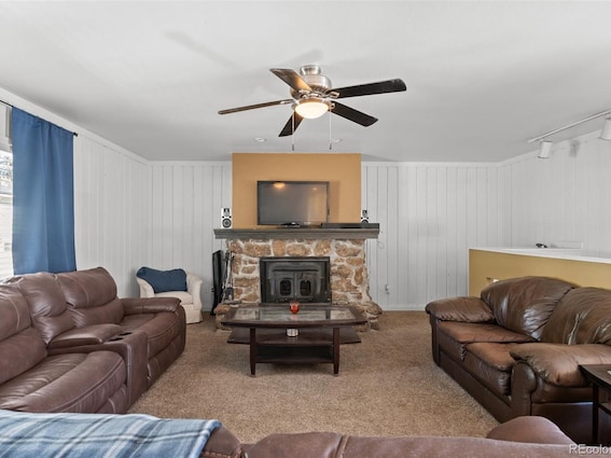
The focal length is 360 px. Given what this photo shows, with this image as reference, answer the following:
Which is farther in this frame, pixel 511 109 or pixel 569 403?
pixel 511 109

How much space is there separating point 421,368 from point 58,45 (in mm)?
3906

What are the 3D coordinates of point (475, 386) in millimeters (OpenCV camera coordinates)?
(1319, 1222, 2835)

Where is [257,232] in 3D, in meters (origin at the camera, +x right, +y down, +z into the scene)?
(-0.70, 0.05, 5.11)

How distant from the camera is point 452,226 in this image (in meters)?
6.24

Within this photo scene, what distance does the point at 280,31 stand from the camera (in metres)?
2.08

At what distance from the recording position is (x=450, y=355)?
323 centimetres

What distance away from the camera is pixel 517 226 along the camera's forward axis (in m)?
5.84

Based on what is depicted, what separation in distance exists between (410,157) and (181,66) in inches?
166

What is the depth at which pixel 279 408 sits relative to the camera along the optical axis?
107 inches

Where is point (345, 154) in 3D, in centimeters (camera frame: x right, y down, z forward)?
(59, -112, 543)

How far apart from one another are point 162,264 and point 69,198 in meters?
2.52

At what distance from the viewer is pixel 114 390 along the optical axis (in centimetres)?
233

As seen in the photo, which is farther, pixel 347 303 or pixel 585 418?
pixel 347 303

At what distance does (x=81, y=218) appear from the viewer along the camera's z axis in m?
4.02

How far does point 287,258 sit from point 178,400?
268cm

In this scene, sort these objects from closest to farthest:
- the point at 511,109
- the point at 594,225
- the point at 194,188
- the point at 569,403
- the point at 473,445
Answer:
the point at 473,445, the point at 569,403, the point at 511,109, the point at 594,225, the point at 194,188

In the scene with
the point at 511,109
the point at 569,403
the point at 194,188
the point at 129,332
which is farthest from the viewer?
the point at 194,188

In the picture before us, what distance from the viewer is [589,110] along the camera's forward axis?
360 centimetres

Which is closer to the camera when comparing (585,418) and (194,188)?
(585,418)

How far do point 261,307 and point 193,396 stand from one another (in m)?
1.35

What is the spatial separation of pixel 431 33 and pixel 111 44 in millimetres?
1940

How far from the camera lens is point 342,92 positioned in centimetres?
239
